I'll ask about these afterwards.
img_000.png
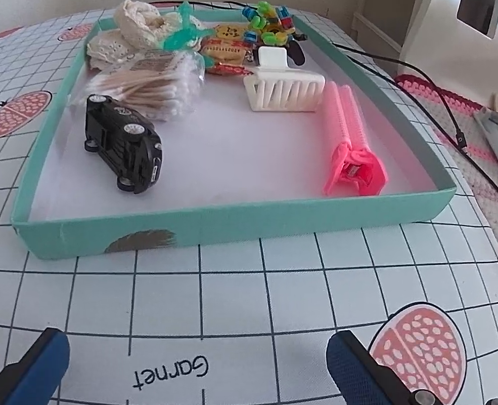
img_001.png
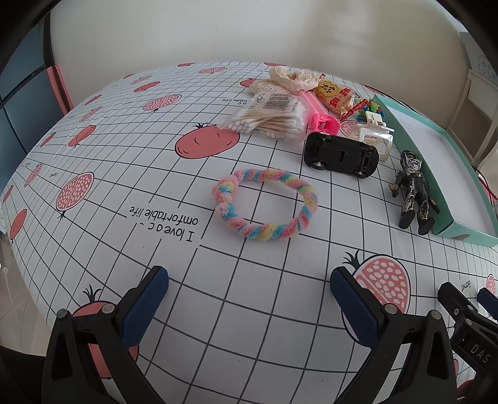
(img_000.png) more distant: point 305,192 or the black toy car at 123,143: point 305,192
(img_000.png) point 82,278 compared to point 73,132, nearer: point 82,278
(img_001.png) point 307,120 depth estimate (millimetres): 182
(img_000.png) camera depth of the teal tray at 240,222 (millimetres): 133
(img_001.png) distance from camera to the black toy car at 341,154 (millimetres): 150
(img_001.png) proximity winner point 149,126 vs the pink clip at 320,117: pink clip at 320,117
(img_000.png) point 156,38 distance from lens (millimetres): 218
